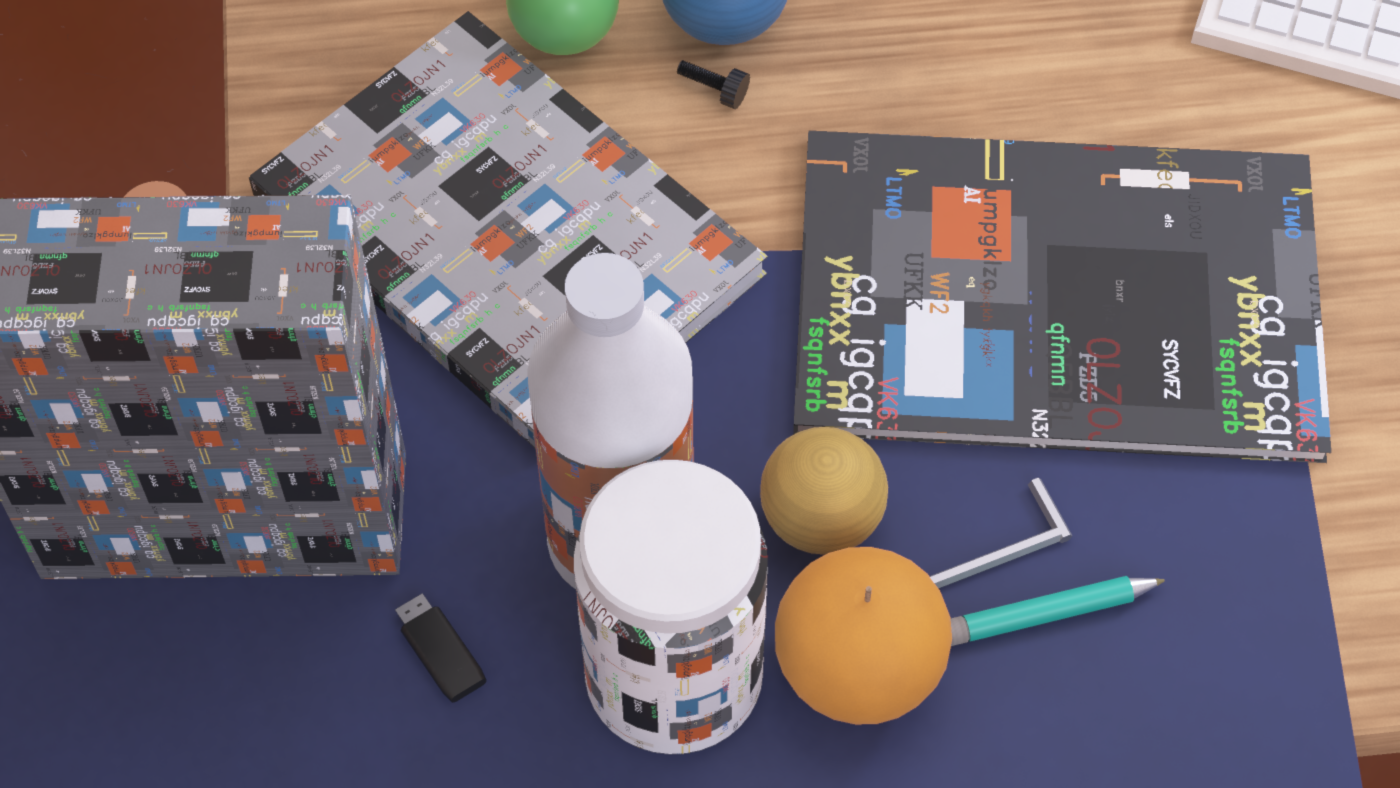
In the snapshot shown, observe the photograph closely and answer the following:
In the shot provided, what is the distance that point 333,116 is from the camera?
1237 mm

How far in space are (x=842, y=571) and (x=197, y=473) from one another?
0.272m

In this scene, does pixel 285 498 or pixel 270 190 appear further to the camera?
pixel 270 190

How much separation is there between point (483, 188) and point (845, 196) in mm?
175

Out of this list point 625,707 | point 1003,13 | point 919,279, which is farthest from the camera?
point 1003,13

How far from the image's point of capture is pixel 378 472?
105.5 cm

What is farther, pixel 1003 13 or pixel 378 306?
pixel 1003 13

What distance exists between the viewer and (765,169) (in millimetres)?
1239

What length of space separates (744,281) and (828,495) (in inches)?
5.98

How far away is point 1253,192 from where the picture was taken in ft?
3.998

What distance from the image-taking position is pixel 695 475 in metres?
1.000

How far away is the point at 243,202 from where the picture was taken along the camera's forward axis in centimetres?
97.6

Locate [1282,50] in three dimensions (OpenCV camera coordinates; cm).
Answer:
(29.2, -17.2, 125.9)

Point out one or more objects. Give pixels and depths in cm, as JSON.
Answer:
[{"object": "marker", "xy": [1049, 608], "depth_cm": 110.5}, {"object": "ball", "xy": [824, 490], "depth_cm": 108.7}]

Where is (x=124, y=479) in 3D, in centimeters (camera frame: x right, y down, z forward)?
(-24.0, 3.6, 104.6)

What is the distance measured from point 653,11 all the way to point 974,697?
0.408m

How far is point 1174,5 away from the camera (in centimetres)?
129.1

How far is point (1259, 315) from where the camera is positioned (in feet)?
3.881
